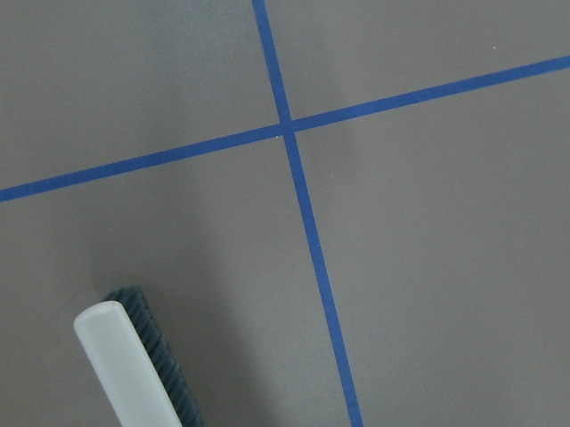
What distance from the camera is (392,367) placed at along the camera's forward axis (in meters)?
0.353

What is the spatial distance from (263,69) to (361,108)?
0.087m

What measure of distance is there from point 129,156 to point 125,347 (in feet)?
0.494

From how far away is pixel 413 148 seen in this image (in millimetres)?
347

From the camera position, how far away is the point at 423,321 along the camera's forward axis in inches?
13.89

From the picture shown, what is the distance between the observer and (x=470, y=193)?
35.0cm

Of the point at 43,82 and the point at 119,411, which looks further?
the point at 43,82

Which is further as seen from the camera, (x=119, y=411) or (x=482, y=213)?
(x=482, y=213)

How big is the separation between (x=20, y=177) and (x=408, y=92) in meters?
0.327

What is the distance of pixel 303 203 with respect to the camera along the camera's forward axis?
0.345 meters

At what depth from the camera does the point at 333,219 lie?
0.347 metres

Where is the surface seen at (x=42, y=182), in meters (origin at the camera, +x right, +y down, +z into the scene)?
(-0.199, -0.024, 0.336)

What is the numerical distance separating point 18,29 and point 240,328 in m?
0.304

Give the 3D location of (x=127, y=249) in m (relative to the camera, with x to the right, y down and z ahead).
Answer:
(-0.131, 0.031, 0.342)

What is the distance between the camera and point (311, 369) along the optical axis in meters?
0.351

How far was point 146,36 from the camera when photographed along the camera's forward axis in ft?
1.098

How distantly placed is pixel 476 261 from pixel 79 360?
34.6 centimetres

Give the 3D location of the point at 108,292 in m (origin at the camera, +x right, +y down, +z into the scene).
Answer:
(-0.147, 0.066, 0.342)

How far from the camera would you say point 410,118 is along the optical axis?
0.346 m

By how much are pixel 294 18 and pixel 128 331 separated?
0.275 meters
